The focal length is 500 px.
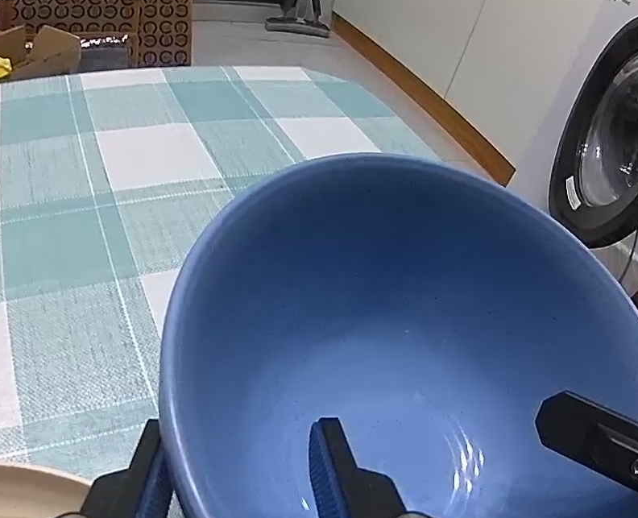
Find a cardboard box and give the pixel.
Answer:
(44, 54)

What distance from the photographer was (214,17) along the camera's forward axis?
1.78 meters

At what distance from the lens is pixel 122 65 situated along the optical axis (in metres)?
1.00

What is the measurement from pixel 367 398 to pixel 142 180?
0.705ft

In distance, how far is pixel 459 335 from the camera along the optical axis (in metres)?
0.20

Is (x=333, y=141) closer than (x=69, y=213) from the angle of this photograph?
No

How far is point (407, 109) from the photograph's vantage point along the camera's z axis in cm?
161.4

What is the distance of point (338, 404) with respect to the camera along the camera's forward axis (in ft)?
0.58

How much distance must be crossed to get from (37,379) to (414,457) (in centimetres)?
16.9

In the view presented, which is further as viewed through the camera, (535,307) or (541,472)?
(535,307)

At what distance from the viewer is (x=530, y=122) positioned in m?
1.25

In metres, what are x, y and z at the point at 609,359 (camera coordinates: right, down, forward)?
(0.113, 0.035, 0.164)

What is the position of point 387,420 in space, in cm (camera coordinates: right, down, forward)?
(2.8, 6.1, 18.3)

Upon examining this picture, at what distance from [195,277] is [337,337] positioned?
81 mm

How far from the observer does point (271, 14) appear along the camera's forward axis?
1875mm

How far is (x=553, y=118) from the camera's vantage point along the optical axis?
1.07 meters

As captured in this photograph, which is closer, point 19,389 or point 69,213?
point 19,389

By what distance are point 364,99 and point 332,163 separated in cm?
35.6
